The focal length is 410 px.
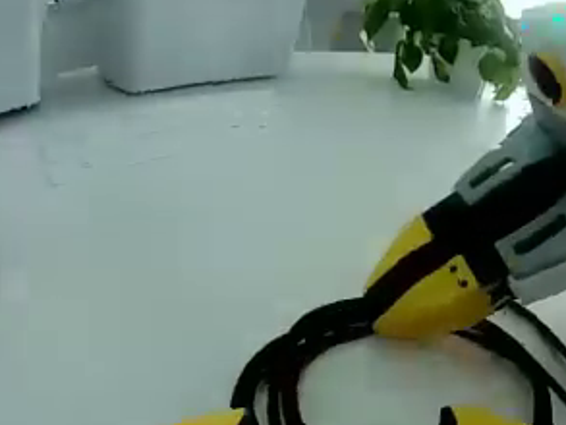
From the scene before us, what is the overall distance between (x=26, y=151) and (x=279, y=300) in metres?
0.351

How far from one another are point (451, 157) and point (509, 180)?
25.7cm

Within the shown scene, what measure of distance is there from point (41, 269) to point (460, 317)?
0.792 feet

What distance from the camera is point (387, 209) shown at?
30.9cm

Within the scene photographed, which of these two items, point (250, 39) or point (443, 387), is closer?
point (443, 387)

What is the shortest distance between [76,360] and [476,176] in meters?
0.227

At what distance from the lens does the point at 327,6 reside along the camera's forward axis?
296.4 centimetres

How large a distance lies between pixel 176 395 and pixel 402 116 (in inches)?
20.34

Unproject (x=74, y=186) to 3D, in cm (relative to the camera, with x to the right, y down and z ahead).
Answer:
(-18.0, -2.2, 31.8)

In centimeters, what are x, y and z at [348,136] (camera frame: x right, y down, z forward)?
(7.5, -8.9, 46.5)

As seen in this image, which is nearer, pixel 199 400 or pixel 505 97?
pixel 199 400

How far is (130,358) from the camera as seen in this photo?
0.565 feet

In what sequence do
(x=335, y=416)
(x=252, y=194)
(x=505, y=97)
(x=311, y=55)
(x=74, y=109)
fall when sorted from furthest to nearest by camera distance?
(x=311, y=55), (x=505, y=97), (x=74, y=109), (x=252, y=194), (x=335, y=416)

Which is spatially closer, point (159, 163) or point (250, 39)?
point (159, 163)

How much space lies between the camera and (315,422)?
14.9 centimetres

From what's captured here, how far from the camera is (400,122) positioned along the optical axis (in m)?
0.537

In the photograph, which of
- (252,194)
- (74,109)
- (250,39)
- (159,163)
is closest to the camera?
(252,194)

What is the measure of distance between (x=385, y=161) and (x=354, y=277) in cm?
19.9

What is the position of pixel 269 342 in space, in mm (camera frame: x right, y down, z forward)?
(-7, 60, 183)

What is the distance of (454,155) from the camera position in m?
0.436

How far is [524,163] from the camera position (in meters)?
0.185

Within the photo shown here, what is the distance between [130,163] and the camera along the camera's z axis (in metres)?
0.363

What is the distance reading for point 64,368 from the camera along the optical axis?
0.529 feet
